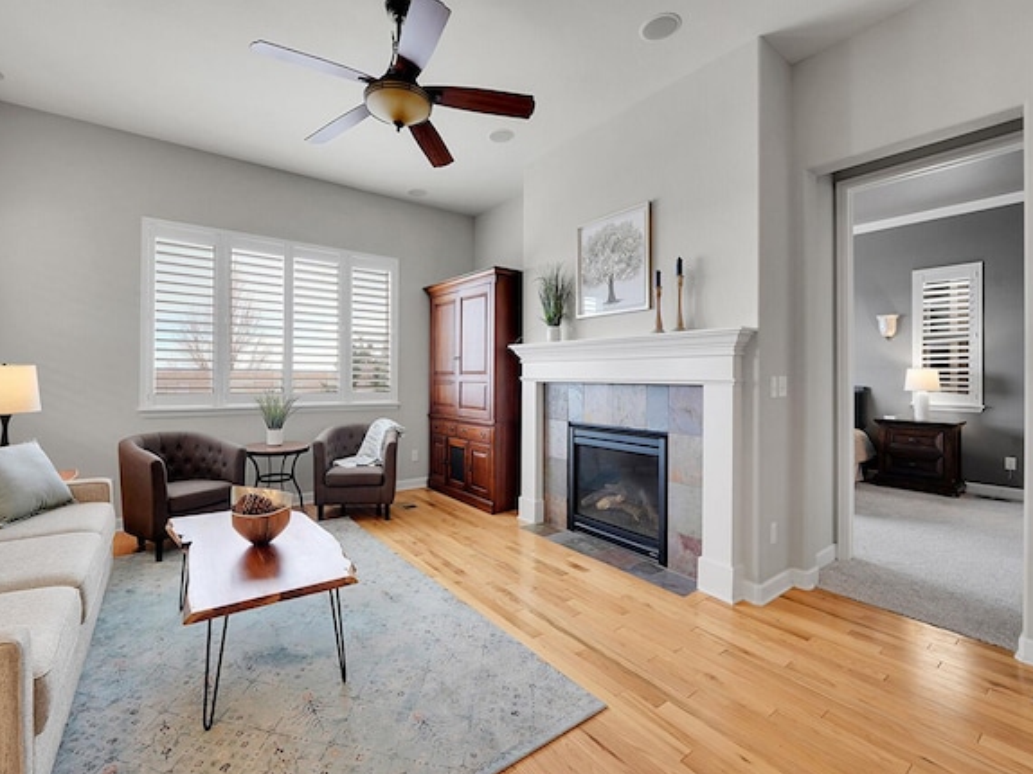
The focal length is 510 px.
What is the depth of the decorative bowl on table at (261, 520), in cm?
232.6
